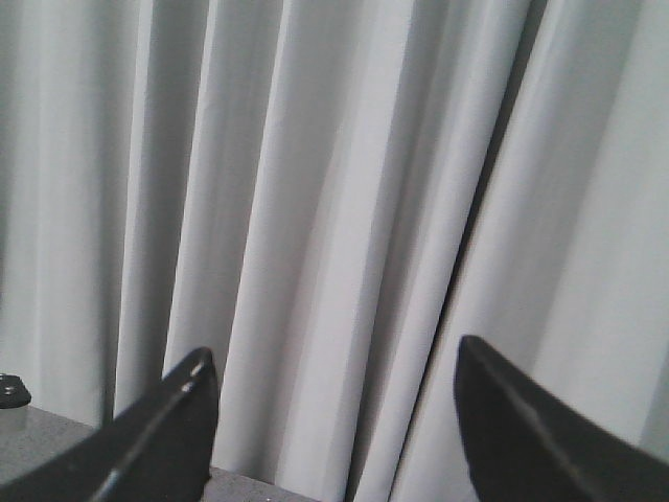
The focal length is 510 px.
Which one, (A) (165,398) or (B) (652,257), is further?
(B) (652,257)

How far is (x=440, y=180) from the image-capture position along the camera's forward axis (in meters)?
0.57

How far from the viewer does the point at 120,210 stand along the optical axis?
710 mm

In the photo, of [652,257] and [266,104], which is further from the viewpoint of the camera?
[266,104]

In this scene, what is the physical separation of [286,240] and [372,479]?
308 mm

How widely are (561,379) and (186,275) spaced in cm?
47.1

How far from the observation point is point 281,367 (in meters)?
0.68

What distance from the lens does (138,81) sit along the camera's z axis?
626 mm

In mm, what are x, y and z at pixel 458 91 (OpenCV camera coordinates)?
(138, -161, 563)

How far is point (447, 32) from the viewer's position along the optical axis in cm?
56.8

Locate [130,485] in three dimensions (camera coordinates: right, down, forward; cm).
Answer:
(-2.4, 3.0, 6.3)

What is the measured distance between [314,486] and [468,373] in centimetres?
61.3

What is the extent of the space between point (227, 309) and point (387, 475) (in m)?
0.29

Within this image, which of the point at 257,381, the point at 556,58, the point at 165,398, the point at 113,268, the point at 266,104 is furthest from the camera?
the point at 113,268

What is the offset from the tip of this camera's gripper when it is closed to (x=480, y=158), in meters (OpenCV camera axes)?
(0.158, -0.119, 0.443)

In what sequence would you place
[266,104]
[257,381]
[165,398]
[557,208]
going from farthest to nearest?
[257,381] → [266,104] → [557,208] → [165,398]

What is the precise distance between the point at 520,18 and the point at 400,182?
20.7cm

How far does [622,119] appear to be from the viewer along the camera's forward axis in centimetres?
55.1

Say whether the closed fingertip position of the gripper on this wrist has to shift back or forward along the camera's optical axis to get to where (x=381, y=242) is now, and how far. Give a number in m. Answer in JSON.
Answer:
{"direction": "forward", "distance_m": 0.470}

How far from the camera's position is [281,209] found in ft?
2.05

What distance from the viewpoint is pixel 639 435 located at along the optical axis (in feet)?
1.78

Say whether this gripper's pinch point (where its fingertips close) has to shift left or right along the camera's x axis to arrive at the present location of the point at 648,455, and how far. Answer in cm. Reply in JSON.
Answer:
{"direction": "right", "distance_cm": 4.0}

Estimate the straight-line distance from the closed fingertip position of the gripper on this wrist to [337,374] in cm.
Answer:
51.1

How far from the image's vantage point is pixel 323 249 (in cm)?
62.9

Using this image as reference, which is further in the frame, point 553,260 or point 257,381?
point 257,381

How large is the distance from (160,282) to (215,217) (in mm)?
128

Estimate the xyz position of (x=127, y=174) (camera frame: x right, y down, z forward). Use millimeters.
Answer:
(-279, -88, 706)
